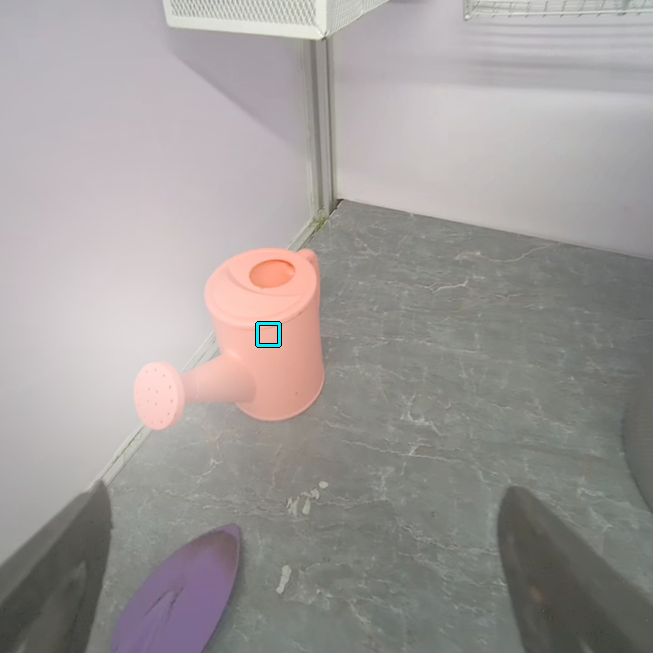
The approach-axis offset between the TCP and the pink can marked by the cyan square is 22.0 centimeters.
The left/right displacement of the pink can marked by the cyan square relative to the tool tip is 1.4 centimeters to the left.
